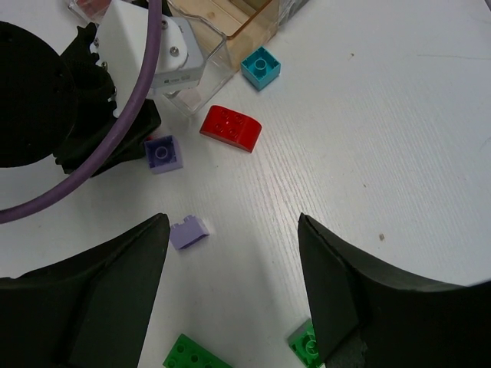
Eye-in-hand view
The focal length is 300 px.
Prompt: How far to the left or right of where the gripper is pointing is the purple lego at x=163, y=151? Round it.
Response: left 0.08 metres

Prompt: Operator check: the cyan lego at x=259, y=67 left or right of TCP?
Response: right

Prompt: Distance between end-effector fingertips and the small red lego at x=227, y=126? Round it.
Response: 0.19 metres

Prompt: How far must the end effector move forward until its tips are level with the cyan lego at x=259, y=67? Round it.
Response: 0.24 metres

Prompt: How far ahead along the tool axis is the purple lego at x=163, y=151 from the TCP? Round it.
Response: 0.15 metres

